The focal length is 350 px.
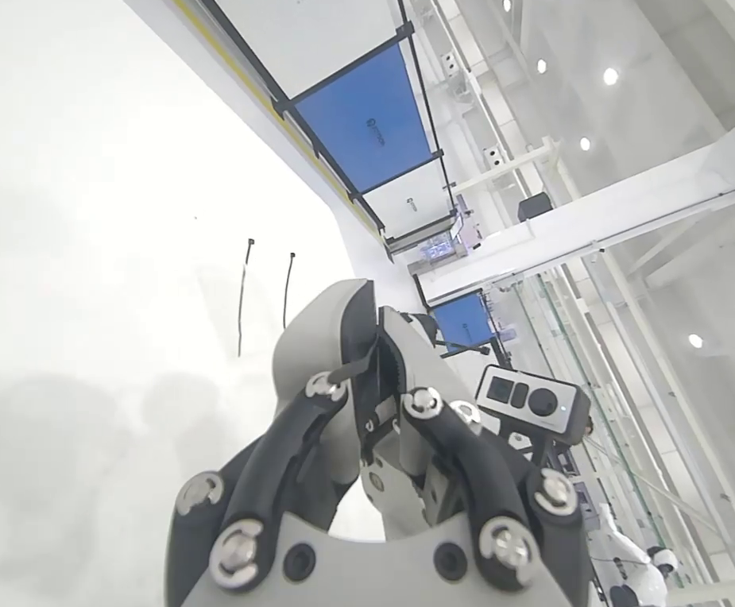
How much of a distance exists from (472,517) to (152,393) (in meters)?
0.217

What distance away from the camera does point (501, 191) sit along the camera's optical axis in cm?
433.0

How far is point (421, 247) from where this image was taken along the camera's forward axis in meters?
3.638

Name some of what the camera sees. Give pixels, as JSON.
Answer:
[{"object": "short black zip tie strip", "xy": [349, 369]}]

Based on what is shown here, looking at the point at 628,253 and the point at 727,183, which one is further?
the point at 628,253

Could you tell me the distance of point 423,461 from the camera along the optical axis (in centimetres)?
8.9

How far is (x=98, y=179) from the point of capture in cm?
22.9

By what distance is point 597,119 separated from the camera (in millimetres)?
3662

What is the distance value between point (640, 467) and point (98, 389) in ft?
19.789

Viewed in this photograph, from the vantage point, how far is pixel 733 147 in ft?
7.596

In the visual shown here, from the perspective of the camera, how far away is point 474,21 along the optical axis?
14.617 ft

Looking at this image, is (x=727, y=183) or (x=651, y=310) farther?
(x=651, y=310)

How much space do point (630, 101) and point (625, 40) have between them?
1.698 ft

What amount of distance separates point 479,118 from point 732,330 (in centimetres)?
342.0

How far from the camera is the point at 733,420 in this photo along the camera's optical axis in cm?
355.5

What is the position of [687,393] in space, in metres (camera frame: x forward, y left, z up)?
(4.001, -3.574, -0.987)

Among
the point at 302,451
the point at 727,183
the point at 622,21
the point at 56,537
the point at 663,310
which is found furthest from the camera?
the point at 663,310

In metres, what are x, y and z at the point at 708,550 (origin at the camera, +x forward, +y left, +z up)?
(4.186, -3.898, -2.798)
